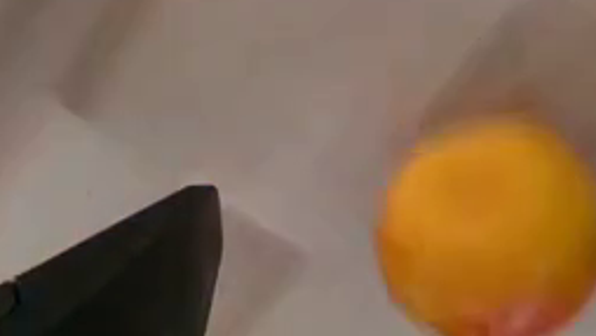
A gripper closing on the small orange fruit at pixel (493, 229) needs an opening of about 1.2 inches.
The distance between the lens and the small orange fruit at pixel (493, 229) is 3.7 inches.
